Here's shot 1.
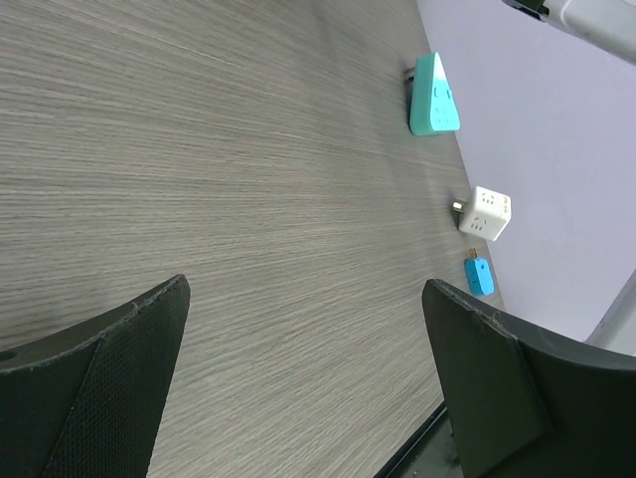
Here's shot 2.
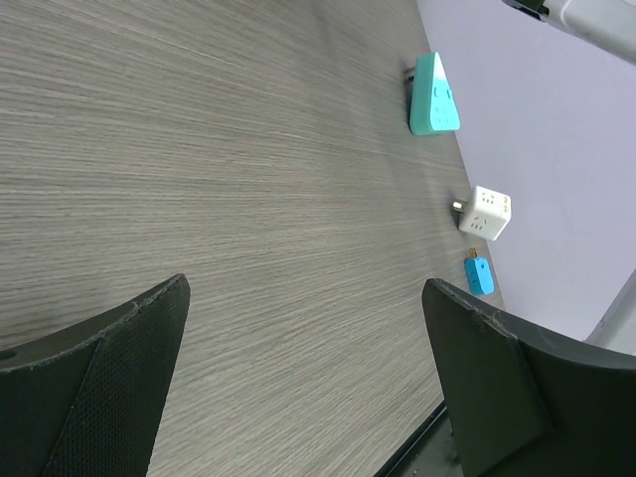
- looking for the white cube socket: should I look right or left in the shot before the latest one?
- Right.
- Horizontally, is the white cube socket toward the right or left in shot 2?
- Right.
